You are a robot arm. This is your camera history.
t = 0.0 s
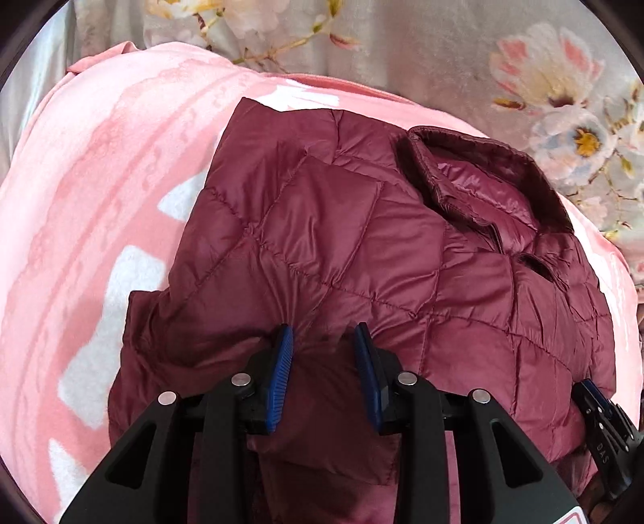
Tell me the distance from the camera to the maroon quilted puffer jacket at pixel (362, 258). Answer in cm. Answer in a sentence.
The picture puts the maroon quilted puffer jacket at pixel (362, 258) at a depth of 14.0 cm.
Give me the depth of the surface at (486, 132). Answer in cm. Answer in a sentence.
Seen from the camera, the surface at (486, 132) lies at a depth of 30.1 cm.
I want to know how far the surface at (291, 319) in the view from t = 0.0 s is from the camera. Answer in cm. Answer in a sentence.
Looking through the camera, the surface at (291, 319) in the view from t = 0.0 s is about 12.2 cm away.
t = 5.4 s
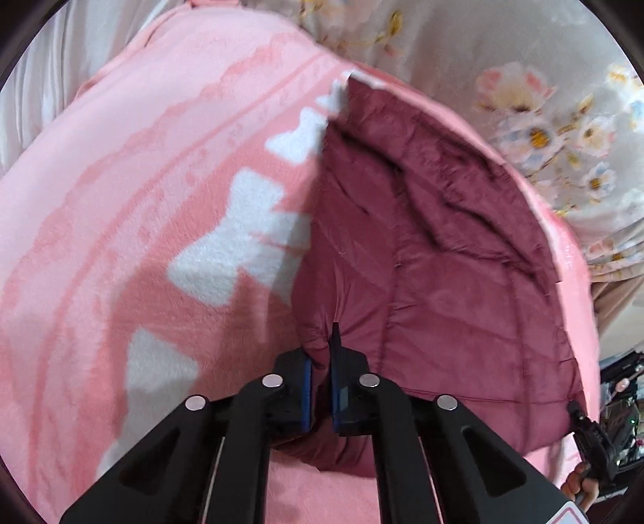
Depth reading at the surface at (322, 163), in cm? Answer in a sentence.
As far as I can tell, the surface at (322, 163) is 23.3 cm from the camera.
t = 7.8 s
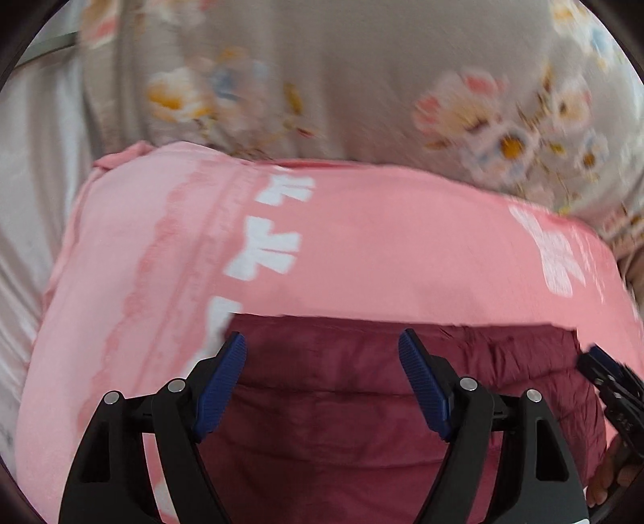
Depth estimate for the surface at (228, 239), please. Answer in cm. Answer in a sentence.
The estimated depth of the surface at (228, 239) from the camera is 34.7 cm.
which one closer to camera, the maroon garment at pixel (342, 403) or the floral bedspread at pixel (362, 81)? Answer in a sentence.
Measured from the camera, the closer of the maroon garment at pixel (342, 403) and the floral bedspread at pixel (362, 81) is the maroon garment.
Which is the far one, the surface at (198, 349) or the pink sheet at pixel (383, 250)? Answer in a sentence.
Between the surface at (198, 349) and the pink sheet at pixel (383, 250), the greater distance from the camera belongs to the pink sheet at pixel (383, 250).
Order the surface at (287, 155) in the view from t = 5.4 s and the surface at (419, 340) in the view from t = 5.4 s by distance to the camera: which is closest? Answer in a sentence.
For the surface at (287, 155) in the view from t = 5.4 s versus the surface at (419, 340) in the view from t = 5.4 s, closer to the camera is the surface at (419, 340) in the view from t = 5.4 s.
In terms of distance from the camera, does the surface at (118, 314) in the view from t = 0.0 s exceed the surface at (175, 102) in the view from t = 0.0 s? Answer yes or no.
No
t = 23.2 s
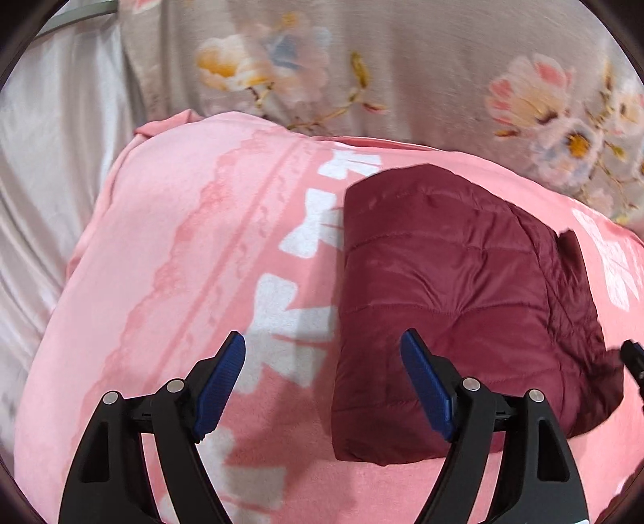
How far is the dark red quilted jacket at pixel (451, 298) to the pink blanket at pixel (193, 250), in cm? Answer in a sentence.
The 3D distance between the dark red quilted jacket at pixel (451, 298) and the pink blanket at pixel (193, 250) comes to 26.5 cm.
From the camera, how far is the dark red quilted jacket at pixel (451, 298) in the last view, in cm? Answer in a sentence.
The dark red quilted jacket at pixel (451, 298) in the last view lies at roughly 15.3 cm from the camera.
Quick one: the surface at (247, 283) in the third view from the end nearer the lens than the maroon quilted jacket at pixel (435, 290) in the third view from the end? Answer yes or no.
Yes
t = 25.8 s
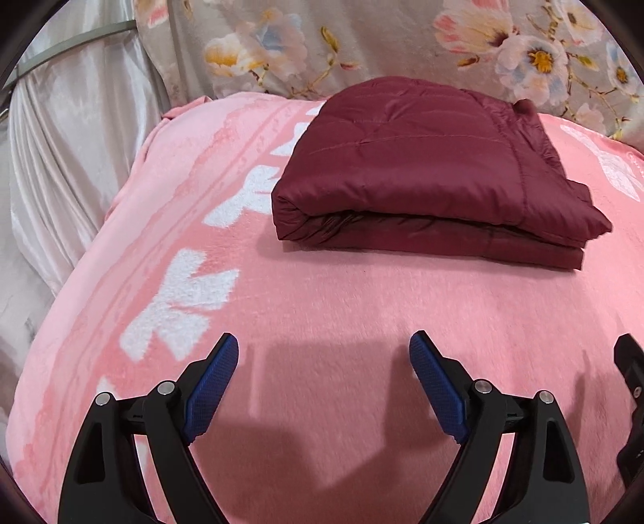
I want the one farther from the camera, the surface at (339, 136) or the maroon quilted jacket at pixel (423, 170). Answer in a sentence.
Between the surface at (339, 136) and the maroon quilted jacket at pixel (423, 170), the greater distance from the camera belongs to the surface at (339, 136).
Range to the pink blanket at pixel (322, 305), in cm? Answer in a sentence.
The distance from the camera to the pink blanket at pixel (322, 305) is 15.3 cm.
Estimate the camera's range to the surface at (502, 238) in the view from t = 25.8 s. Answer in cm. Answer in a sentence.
The depth of the surface at (502, 238) in the view from t = 25.8 s is 12.7 cm.
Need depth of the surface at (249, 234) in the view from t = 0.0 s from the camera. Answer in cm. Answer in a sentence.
The estimated depth of the surface at (249, 234) in the view from t = 0.0 s from the camera is 13.0 cm.
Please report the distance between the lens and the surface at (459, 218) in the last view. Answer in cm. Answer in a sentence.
The surface at (459, 218) in the last view lies at roughly 12.8 cm from the camera.
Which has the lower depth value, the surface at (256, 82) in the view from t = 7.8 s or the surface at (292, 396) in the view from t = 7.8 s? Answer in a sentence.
Of the two, the surface at (256, 82) in the view from t = 7.8 s and the surface at (292, 396) in the view from t = 7.8 s, the one nearest the camera is the surface at (292, 396) in the view from t = 7.8 s.
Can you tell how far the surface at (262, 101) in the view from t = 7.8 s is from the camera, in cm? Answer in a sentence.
The picture puts the surface at (262, 101) in the view from t = 7.8 s at a depth of 37.2 cm.
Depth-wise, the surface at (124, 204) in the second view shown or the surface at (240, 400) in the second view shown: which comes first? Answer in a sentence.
Comparing the surface at (124, 204) in the second view shown and the surface at (240, 400) in the second view shown, the smaller distance from the camera belongs to the surface at (240, 400) in the second view shown.
